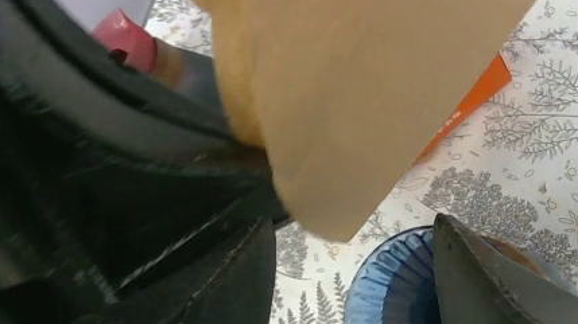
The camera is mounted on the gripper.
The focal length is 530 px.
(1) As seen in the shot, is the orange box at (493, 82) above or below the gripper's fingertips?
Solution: above
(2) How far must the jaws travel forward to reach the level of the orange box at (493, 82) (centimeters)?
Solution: 23.0
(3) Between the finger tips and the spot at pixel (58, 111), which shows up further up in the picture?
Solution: the spot at pixel (58, 111)
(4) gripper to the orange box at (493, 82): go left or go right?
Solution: right
